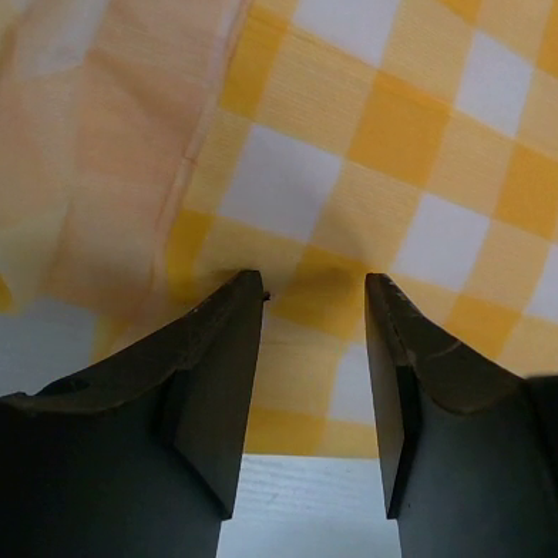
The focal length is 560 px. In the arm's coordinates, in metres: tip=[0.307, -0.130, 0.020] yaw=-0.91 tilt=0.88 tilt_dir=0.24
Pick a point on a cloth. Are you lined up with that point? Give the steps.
Cloth: pixel (524, 88)
Going straight down, the gripper lands at: (314, 281)
Offset right in the picture ≈ 0.070 m
Offset up in the picture ≈ 0.054 m
Picture right, in the arm's axes = (cos(yaw), sin(yaw)) = (cos(-0.91), sin(-0.91)) = (0.614, -0.790)
Picture up, in the arm's axes = (-sin(yaw), cos(yaw)) = (0.790, 0.614)
Move = offset right × picture right + offset up × picture up = 0.070 × (0.614, -0.790) + 0.054 × (0.790, 0.614) = (0.086, -0.022) m
Target = tip + move = (0.307, -0.130) + (0.086, -0.022) = (0.393, -0.152) m
Length of the move = √(0.086² + (-0.022)²) = 0.089 m
Lined up (within 0.02 m)? 0.089 ≥ 0.02, so no
